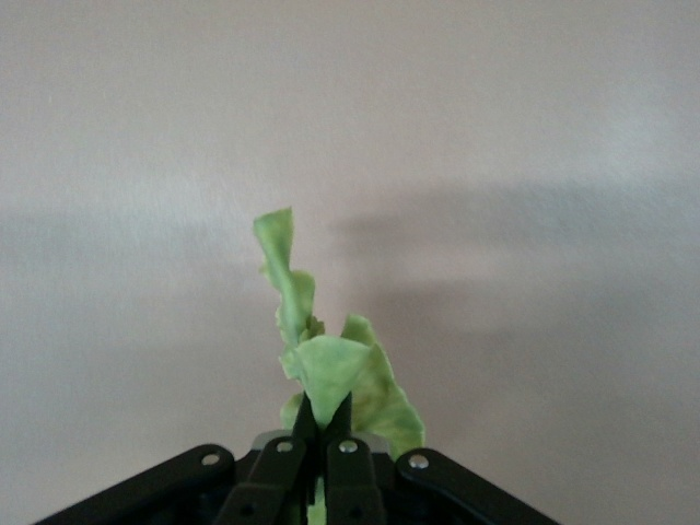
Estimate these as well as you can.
Distance of point <125, 37> from the lens, in metres?

I'd estimate 0.214 metres.

hey which is further back, the green lettuce at <329, 350> or point <597, 348>

Point <597, 348>, by depth.

Point <442, 358> — depth, in metres?

0.231 metres or so.

How far back from the lens is point <579, 18>, in metres?

It's roughly 0.208 metres from the lens.

Tell me how far into the scene point <15, 378> sits, measured from the camera. Use metres.

About 0.239 metres from the camera.

Along the viewing direction, how far away is point <674, 132>, in metres?

I'd say 0.214 metres.

So how far away from us is point <671, 141> in this picture, in metres?

Looks like 0.214 metres.

